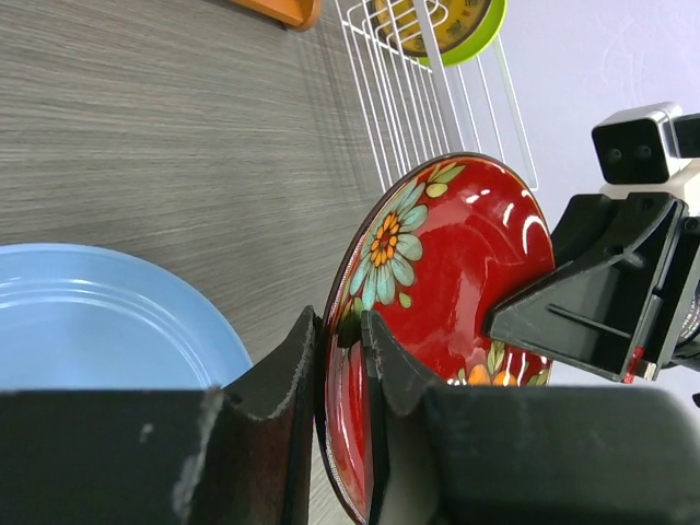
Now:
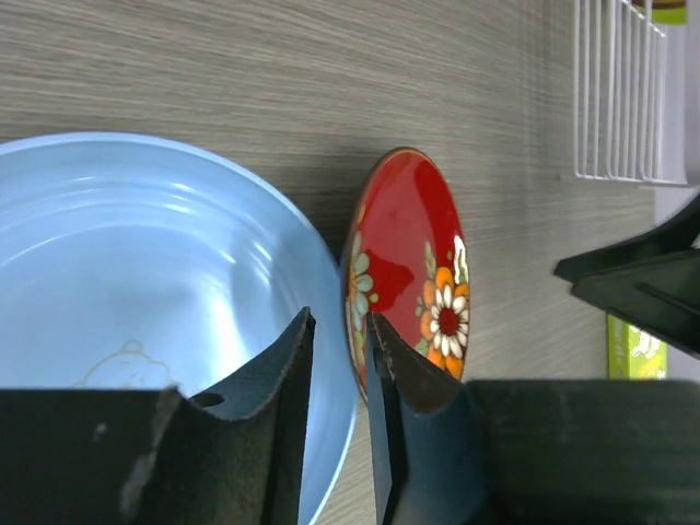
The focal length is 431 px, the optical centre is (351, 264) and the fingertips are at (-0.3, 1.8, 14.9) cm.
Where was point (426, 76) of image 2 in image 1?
[216, 143]
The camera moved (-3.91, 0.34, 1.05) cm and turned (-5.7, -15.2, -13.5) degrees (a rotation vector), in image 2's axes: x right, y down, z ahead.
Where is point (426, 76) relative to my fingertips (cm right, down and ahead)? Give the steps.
Match in image 1: (216, 143)
Lens distortion: small
With the camera's turn undone = (216, 143) rotated by (5.7, 15.2, 13.5) degrees = (367, 86)
Disparity in x = 367 - 426 = -59 px
Pixels from centre = 367 - 351 = 16 px
Depth = (focal length * move right - pixels from centre * move ahead) / disparity = (431 * (-3.91) - 16 * 1.05) / (-59) = (-1685.21 - 16.8) / (-59) = -1702.01 / (-59) = 28.8 cm
Right of the camera: about 5.1 cm
Down from the camera: about -12.7 cm
From the fingertips = (right, down, depth) - fingertips = (5.1, -12.7, 28.8) - (-0.3, 1.8, 14.9) = (5.4, -14.5, 13.9) cm
Between the fingers? no
